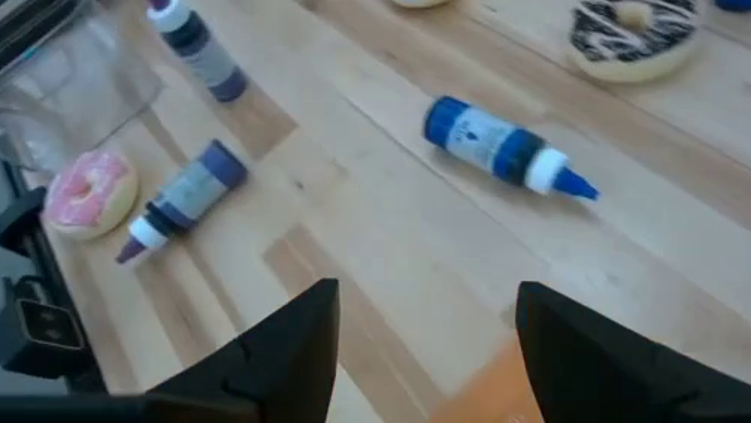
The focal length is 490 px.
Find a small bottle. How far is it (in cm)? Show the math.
Position in the image: (491, 142)
Edges: (428, 111), (597, 196)
Span in pixels = √((597 - 428)² + (196 - 111)²) = 189 px
True span ≈ 11.9 cm
Depth = focal length × true span / span in pixels = 490 × 11.9 / 189 = 30.9 cm
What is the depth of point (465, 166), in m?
0.338
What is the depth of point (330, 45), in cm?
43.9
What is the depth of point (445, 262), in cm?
31.1
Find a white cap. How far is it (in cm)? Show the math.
Position in the image: (551, 160)
Edges: (533, 189), (557, 149)
Span in pixels = √((557 - 533)² + (189 - 149)²) = 47 px
True span ≈ 2.7 cm
Depth = focal length × true span / span in pixels = 490 × 2.7 / 47 = 28.1 cm
